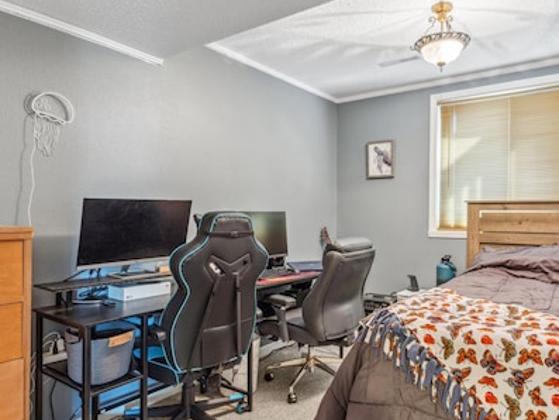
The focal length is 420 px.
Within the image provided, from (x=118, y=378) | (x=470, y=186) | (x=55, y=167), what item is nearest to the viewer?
(x=118, y=378)

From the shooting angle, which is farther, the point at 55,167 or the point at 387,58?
the point at 387,58

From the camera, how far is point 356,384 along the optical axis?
170cm

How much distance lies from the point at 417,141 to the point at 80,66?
3.16 m

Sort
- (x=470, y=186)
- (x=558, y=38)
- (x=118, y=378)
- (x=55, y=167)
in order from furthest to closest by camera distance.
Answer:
(x=470, y=186) > (x=558, y=38) > (x=55, y=167) > (x=118, y=378)

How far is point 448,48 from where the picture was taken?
2582 mm

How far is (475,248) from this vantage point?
12.2ft

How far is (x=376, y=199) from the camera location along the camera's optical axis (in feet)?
15.2

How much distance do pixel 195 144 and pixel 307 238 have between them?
1717 millimetres

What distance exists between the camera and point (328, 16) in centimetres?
285

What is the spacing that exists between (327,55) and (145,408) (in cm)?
291

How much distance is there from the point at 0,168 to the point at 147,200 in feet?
2.39

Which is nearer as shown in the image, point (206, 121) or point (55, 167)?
point (55, 167)

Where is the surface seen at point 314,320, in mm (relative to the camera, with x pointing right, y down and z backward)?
(234, 713, -2672)

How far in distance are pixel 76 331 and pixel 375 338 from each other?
1377 millimetres

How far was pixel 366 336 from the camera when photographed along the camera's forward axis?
1714 millimetres

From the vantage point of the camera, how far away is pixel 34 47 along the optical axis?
2431 millimetres

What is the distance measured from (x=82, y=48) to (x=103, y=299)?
1491mm

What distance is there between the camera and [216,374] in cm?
240

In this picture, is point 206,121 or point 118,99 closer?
point 118,99

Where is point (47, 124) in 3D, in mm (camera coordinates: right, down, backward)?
(-1291, -476, -2477)

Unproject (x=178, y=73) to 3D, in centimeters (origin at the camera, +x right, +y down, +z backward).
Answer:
(-73, -99, -314)

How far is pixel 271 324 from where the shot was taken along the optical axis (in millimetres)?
2870
